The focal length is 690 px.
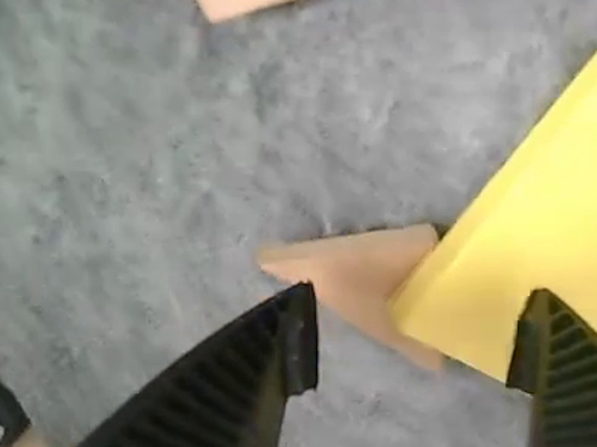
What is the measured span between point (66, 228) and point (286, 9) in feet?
0.22

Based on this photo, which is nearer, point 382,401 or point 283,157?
point 283,157

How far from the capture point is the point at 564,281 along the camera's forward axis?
12.9 centimetres

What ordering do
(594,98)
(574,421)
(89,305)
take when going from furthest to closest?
(89,305)
(594,98)
(574,421)

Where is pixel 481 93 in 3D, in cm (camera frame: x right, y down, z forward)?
(3.3, -2.3, 12.0)

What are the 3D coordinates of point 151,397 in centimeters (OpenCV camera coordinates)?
(-1.9, 2.3, 9.5)

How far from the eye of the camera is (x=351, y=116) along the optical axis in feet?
0.41

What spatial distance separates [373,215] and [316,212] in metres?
0.01

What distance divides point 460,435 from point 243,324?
3.11 inches

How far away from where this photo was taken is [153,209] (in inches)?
5.66

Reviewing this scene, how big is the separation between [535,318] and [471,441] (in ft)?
0.22

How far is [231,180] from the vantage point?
137 mm

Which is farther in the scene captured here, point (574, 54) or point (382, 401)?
point (382, 401)

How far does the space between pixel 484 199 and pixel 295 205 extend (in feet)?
0.12

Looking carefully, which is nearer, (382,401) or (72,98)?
(72,98)

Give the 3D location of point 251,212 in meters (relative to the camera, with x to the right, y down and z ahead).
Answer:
(-0.009, -0.002, 0.141)

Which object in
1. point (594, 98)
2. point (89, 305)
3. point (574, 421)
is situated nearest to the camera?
point (574, 421)

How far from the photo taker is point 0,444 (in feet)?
0.60

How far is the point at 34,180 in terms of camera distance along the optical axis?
14.4 cm

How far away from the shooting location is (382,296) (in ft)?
0.47

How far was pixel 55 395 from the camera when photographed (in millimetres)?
175

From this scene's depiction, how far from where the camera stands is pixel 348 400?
0.536 ft

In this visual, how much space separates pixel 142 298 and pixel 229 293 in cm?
2.0
